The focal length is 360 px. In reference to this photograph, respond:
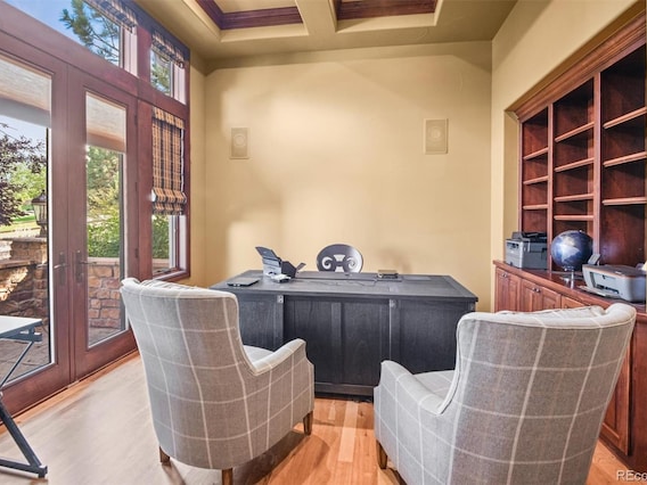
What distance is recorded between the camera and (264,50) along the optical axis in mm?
4510

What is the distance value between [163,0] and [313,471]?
4158 mm

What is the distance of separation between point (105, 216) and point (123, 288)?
1.98m

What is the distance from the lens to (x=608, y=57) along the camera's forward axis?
92.9 inches

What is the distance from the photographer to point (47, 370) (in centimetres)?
263

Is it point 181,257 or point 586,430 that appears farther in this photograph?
point 181,257

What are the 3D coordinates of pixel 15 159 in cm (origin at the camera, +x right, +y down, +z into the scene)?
(-209, -56, 244)

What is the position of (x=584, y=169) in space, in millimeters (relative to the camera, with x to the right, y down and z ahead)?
(2311, -649, 3152)

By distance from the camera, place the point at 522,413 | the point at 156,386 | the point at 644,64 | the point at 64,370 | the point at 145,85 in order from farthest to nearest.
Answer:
1. the point at 145,85
2. the point at 64,370
3. the point at 644,64
4. the point at 156,386
5. the point at 522,413

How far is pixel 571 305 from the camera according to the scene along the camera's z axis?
2343 mm

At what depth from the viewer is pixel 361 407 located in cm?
253

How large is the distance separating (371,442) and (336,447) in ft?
0.71

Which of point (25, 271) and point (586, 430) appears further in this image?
point (25, 271)

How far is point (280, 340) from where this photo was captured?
252cm

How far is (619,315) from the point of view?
1159mm

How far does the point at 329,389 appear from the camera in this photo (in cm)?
257

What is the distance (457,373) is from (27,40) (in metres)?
3.31

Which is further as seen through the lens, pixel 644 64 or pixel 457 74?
pixel 457 74

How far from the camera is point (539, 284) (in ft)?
9.20

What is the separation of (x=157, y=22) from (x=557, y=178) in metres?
4.29

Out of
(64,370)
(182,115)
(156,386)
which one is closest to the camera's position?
(156,386)

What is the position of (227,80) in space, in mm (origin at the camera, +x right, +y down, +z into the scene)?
(-1270, -2139, 4732)

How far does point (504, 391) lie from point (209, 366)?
1.14m
